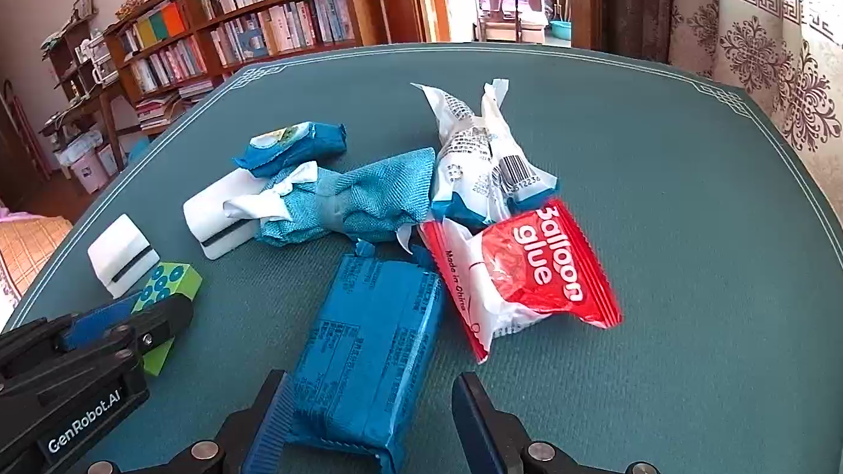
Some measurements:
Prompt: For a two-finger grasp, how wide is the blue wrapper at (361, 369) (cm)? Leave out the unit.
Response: 4.7

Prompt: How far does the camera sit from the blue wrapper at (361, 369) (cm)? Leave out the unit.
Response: 13.2

